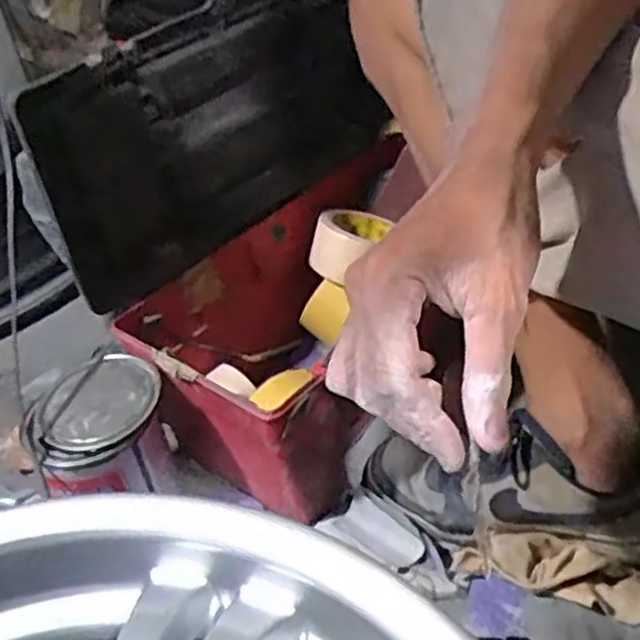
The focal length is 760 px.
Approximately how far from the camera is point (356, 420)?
640 millimetres

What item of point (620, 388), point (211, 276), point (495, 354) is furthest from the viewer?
point (211, 276)

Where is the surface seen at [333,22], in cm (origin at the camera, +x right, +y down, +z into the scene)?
(1.3, -29.7, 75.6)

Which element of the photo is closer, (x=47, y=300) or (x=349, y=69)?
(x=349, y=69)

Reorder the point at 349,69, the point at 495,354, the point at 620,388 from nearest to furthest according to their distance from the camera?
the point at 495,354
the point at 620,388
the point at 349,69

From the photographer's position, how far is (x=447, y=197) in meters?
0.350

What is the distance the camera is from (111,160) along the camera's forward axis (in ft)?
2.019

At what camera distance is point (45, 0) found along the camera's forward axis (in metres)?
0.560

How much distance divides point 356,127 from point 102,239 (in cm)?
30.9

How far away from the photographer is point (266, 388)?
67.2cm

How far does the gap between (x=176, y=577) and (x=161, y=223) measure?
1.159 feet

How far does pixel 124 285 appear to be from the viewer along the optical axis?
648 millimetres

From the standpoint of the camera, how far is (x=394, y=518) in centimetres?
63.0

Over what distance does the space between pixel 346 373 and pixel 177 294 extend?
34.8 cm

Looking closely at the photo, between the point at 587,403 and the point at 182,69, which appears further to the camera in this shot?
the point at 182,69

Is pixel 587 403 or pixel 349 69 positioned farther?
pixel 349 69

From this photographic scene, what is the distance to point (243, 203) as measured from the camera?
720 millimetres

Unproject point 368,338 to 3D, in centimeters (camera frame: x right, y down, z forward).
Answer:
(2.2, 0.8, 34.5)

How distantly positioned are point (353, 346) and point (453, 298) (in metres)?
0.054

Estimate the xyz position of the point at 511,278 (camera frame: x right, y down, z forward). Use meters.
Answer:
(0.084, -0.018, 0.335)

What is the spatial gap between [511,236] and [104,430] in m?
0.365

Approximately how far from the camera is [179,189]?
67.3 cm

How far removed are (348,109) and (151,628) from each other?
57.4cm
